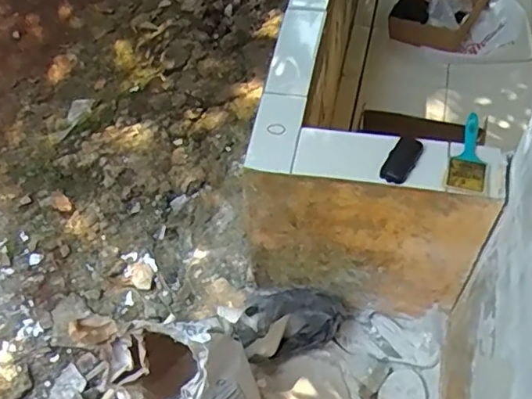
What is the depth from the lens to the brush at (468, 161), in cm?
111.4
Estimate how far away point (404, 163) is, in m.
1.12
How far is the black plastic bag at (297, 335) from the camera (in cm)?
150.4
